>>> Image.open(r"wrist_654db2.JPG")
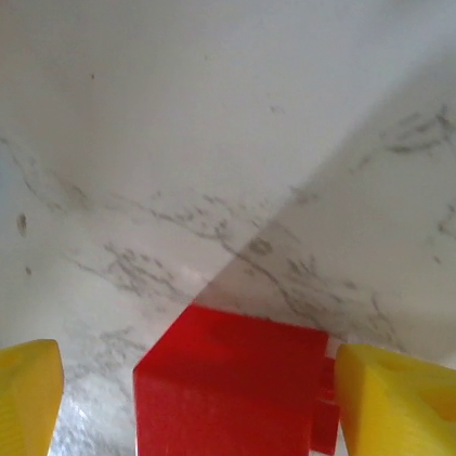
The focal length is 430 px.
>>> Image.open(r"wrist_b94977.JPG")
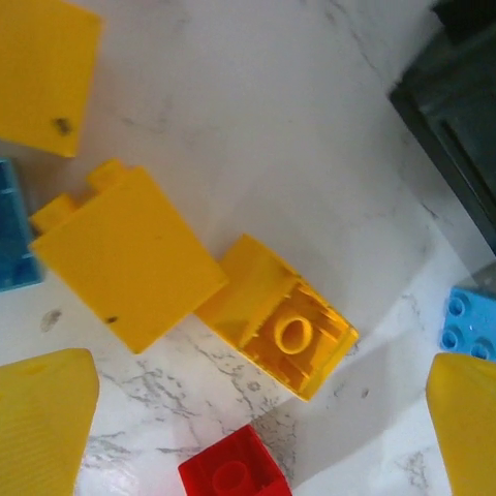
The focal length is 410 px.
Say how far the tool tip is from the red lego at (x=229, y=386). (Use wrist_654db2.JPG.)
The gap is 0.8 centimetres.
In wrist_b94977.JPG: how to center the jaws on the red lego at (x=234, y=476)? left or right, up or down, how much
1.0 centimetres to the left and 6.7 centimetres down, roughly.
